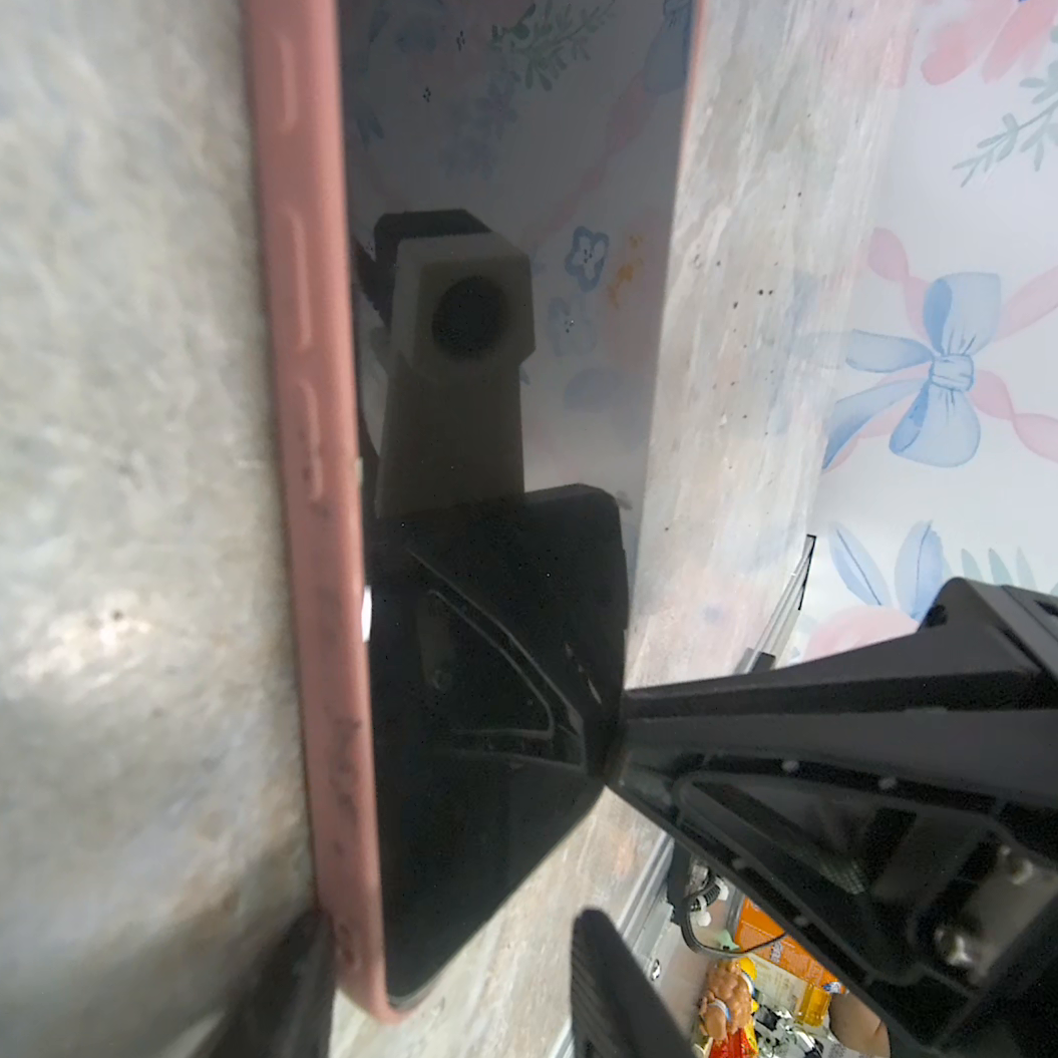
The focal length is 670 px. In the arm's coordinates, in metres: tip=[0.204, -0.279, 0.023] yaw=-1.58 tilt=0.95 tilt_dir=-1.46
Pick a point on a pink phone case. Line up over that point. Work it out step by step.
Pink phone case: at (307, 412)
Where the gripper would land: (417, 932)
Error right in the image: about -0.009 m
Error up in the image: about 0.070 m
Image right, in the arm's axes = (cos(yaw), sin(yaw)) = (cos(-1.58), sin(-1.58)) = (-0.009, -1.000)
Image up, in the arm's axes = (-sin(yaw), cos(yaw)) = (1.000, -0.009)
Move = error right * image right + error up * image up = -0.009 * (-0.009, -1.000) + 0.070 * (1.000, -0.009) = (0.070, 0.008) m
Target = tip + move = (0.204, -0.279) + (0.070, 0.008) = (0.274, -0.271) m
Distance to move = sqrt(0.070^2 + 0.008^2) = 0.070 m
Lined up to begin with (within 0.02 m)? 0.070 >= 0.02, so no
